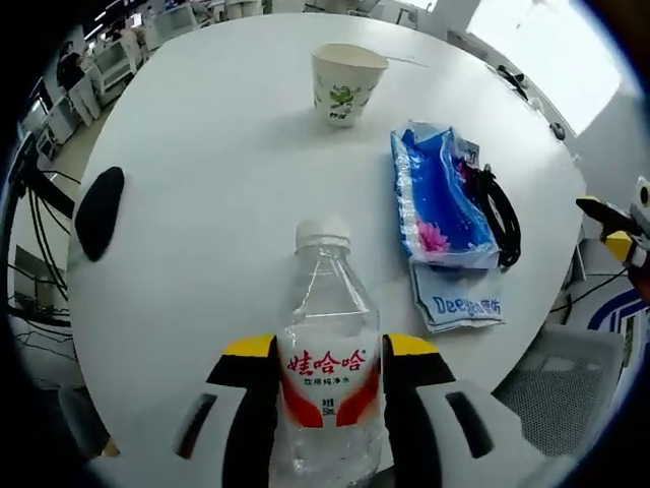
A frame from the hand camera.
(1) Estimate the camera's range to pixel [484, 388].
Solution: 13.5 centimeters or so.
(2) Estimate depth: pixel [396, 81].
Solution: Roughly 27.8 centimeters.
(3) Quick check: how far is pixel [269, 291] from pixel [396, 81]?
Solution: ~37.0 centimeters
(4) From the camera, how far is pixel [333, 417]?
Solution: Depth: 7.2 centimeters.
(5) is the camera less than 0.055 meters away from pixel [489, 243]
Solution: No
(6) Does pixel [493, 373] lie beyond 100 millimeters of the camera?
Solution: Yes
